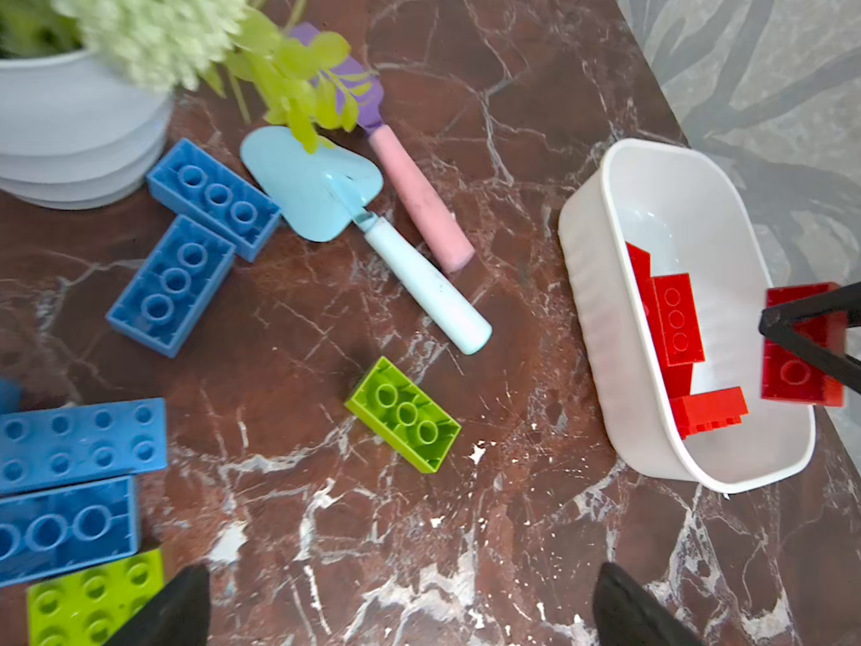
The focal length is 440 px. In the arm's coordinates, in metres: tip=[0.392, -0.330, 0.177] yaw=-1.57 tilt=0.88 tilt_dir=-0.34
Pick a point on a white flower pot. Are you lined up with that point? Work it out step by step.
White flower pot: at (2, 123)
Going straight down, the gripper lands at: (286, 545)
Error right in the image ~ -0.124 m
Error up in the image ~ 0.139 m
Image right, in the arm's axes = (cos(yaw), sin(yaw)) = (cos(-1.57), sin(-1.57)) = (0.001, -1.000)
Image up, in the arm's axes = (-sin(yaw), cos(yaw)) = (1.000, 0.001)
Move = error right * image right + error up * image up = -0.124 * (0.001, -1.000) + 0.139 * (1.000, 0.001) = (0.139, 0.124) m
New position = tip + move = (0.392, -0.330) + (0.139, 0.124) = (0.531, -0.206) m
Distance to move = sqrt(0.139**2 + 0.124**2) = 0.186 m
Lined up (within 0.02 m)? 0.186 >= 0.02, so no
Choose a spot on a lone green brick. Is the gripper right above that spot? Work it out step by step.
Lone green brick: at (404, 413)
Going straight down, the gripper lands at: (286, 545)
Error right in the image ~ 0.062 m
Error up in the image ~ 0.068 m
Image right, in the arm's axes = (cos(yaw), sin(yaw)) = (cos(-1.57), sin(-1.57)) = (0.001, -1.000)
Image up, in the arm's axes = (-sin(yaw), cos(yaw)) = (1.000, 0.001)
Move = error right * image right + error up * image up = 0.062 * (0.001, -1.000) + 0.068 * (1.000, 0.001) = (0.068, -0.062) m
New position = tip + move = (0.392, -0.330) + (0.068, -0.062) = (0.460, -0.392) m
Distance to move = sqrt(0.068**2 + (-0.062)**2) = 0.092 m
Lined up (within 0.02 m)? 0.092 >= 0.02, so no
